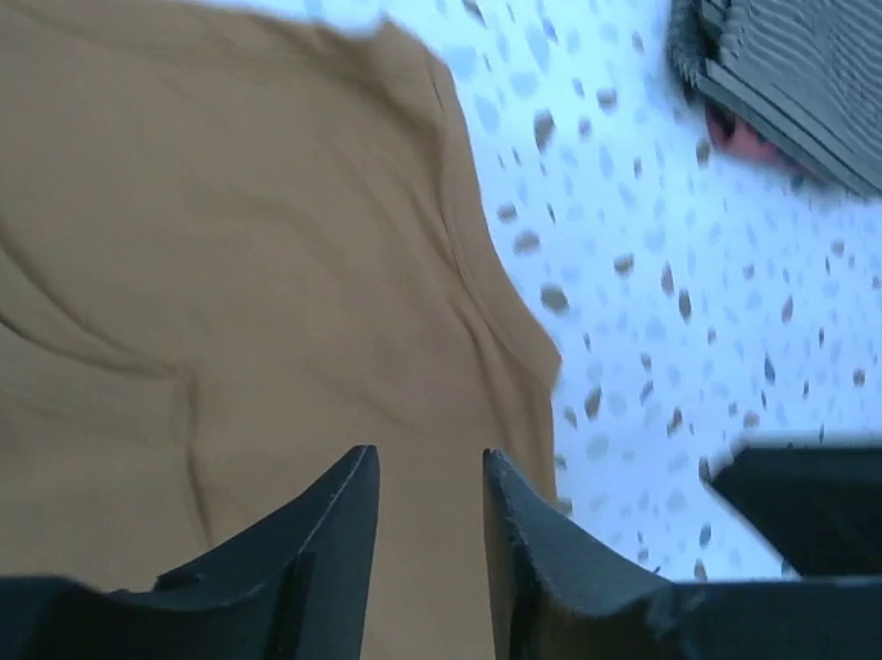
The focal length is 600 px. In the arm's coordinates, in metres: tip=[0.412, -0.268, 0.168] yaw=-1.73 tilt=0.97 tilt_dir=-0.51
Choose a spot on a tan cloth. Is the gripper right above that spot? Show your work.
Tan cloth: at (235, 279)
Where the gripper would land: (297, 423)
Gap right in the picture ≈ -0.030 m
Gap up in the picture ≈ 0.066 m
Picture right, in the arm's axes = (cos(yaw), sin(yaw)) = (cos(-1.73), sin(-1.73)) = (-0.159, -0.987)
Picture up, in the arm's axes = (-sin(yaw), cos(yaw)) = (0.987, -0.159)
Move = gap right · picture right + gap up · picture up = -0.030 · (-0.159, -0.987) + 0.066 · (0.987, -0.159) = (0.070, 0.019) m
New position = tip + move = (0.412, -0.268) + (0.070, 0.019) = (0.482, -0.249) m
Distance to move = √(0.070² + 0.019²) = 0.073 m
Lined up (within 0.02 m)? 0.073 ≥ 0.02, so no
